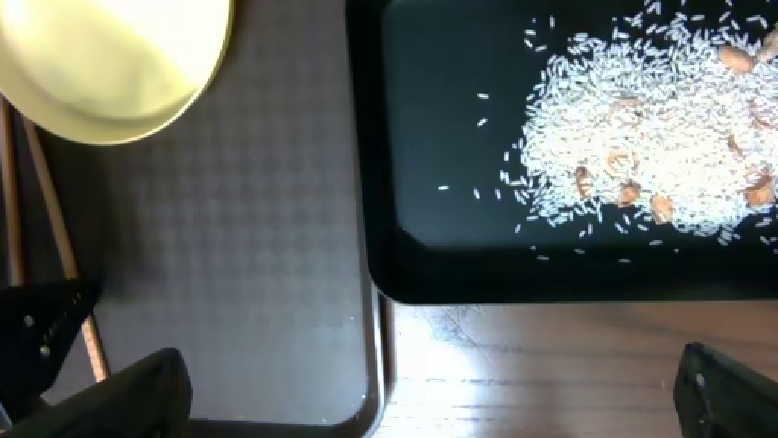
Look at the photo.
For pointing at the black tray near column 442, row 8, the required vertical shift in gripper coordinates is up.
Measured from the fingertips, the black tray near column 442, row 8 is 24.5 cm away.
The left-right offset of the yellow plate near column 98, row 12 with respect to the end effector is 21.2 cm left.
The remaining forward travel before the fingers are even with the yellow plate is 26.6 cm.
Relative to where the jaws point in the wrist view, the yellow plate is 5.6 cm up.
